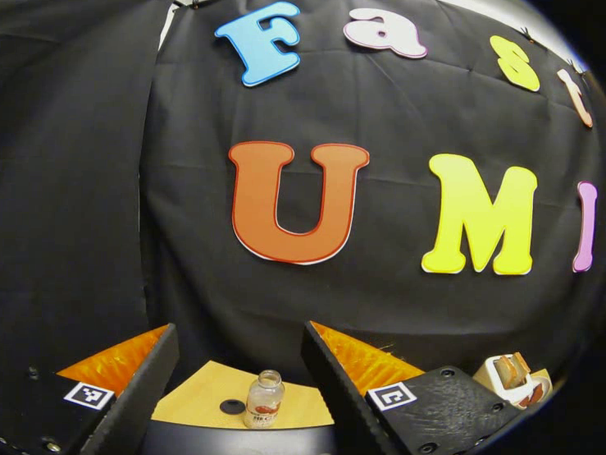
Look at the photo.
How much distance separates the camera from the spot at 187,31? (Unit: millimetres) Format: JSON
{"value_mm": 557}
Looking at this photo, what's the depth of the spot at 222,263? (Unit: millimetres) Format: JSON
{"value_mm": 581}
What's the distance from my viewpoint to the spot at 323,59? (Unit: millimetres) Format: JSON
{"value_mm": 536}
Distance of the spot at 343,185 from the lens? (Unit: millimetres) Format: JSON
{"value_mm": 546}
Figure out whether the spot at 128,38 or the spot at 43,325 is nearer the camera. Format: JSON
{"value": "spot at 43,325"}
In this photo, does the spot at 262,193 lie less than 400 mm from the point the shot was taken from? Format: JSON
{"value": false}
